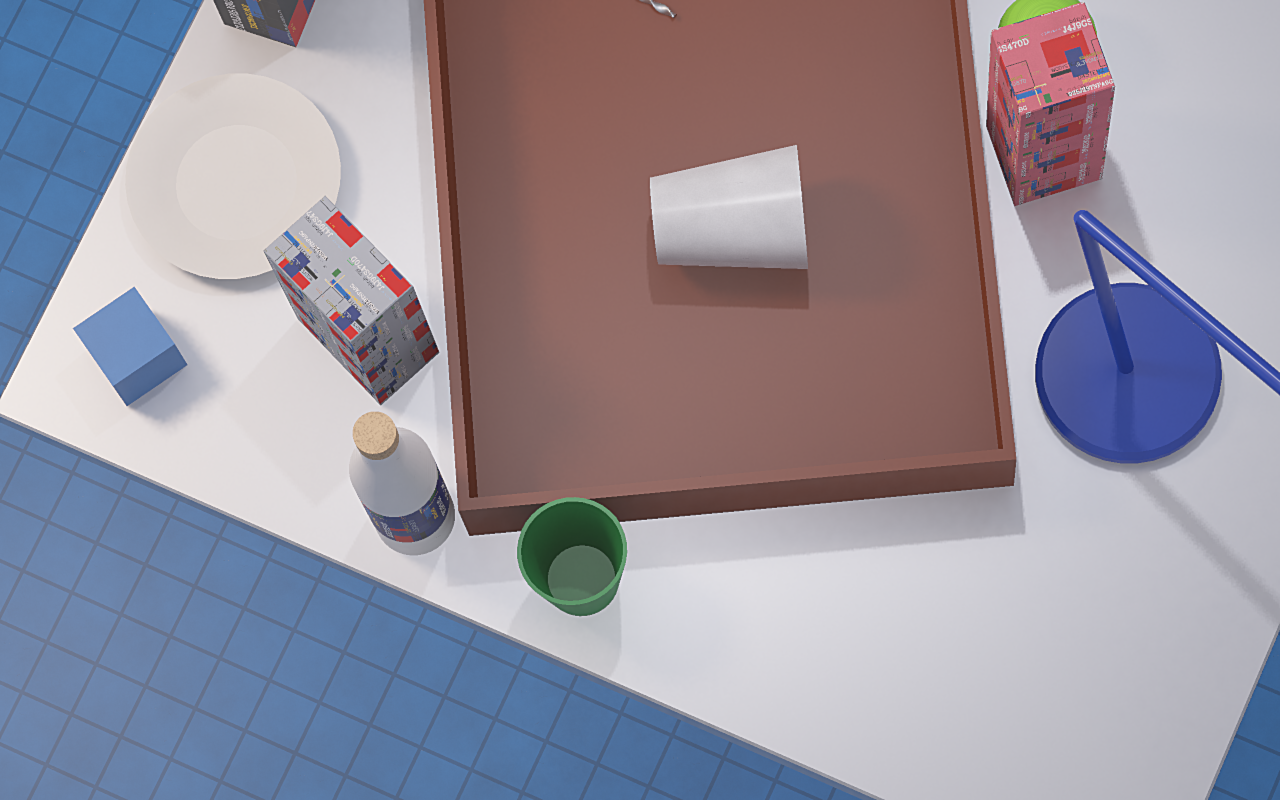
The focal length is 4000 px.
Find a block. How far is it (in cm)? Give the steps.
Pixel: (130, 346)
Endpoints: (103, 307), (157, 385)
Span in pixels = √((157 − 103)² + (385 − 307)²) = 95 px
Actual span ≈ 7.1 cm
Distance = focal length × actual span ÷ span in pixels = 4000 × 7.1 ÷ 95 = 298.9 cm
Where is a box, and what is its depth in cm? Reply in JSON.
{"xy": [1049, 103], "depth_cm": 278.7}
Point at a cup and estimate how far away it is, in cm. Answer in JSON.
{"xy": [573, 555], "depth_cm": 292.2}
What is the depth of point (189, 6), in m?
3.94
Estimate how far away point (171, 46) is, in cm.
393.1
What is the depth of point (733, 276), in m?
2.97
